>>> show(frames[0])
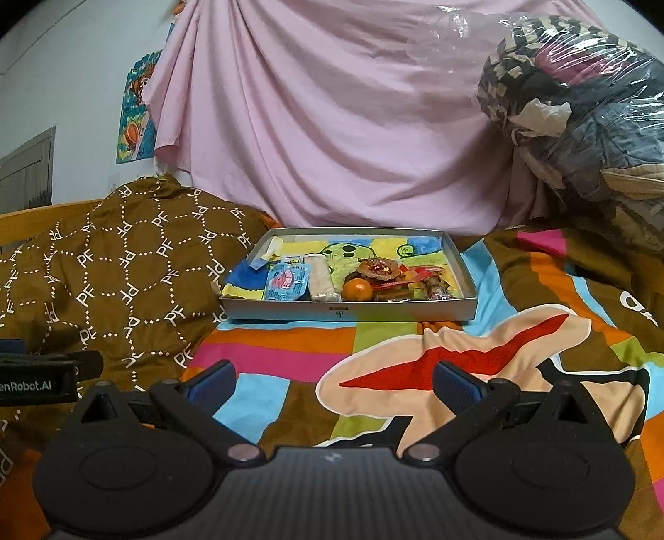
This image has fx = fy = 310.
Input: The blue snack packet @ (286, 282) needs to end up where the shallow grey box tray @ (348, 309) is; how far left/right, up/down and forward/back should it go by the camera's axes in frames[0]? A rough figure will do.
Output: right by 85 mm / down by 34 mm / back by 42 mm
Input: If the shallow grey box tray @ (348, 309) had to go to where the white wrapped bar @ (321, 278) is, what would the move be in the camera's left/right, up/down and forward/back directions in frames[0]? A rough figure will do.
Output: left by 35 mm / up by 40 mm / forward by 50 mm
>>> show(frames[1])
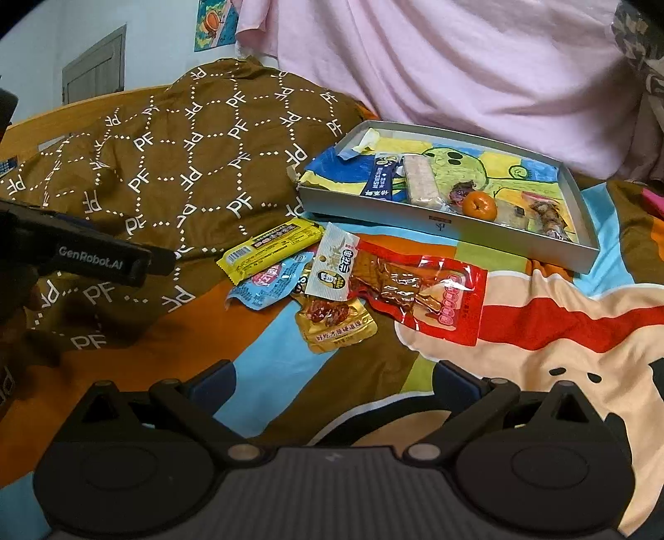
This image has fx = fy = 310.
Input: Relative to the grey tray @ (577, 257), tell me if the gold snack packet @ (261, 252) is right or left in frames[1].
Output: left
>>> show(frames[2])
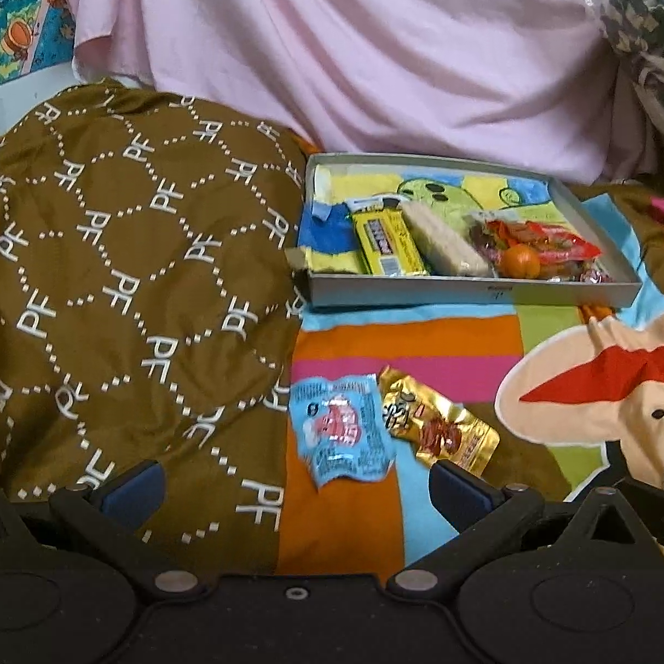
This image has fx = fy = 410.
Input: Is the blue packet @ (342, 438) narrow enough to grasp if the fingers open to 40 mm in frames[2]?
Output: no
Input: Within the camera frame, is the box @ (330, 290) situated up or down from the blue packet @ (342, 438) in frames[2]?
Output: up
